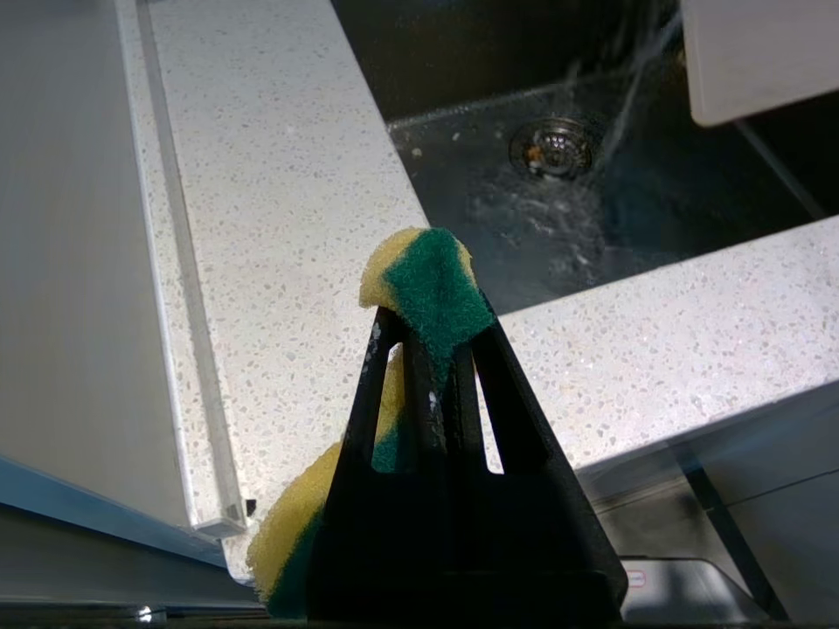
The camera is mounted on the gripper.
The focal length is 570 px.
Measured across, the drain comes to 9.7 centimetres.
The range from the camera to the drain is 69.2 centimetres.
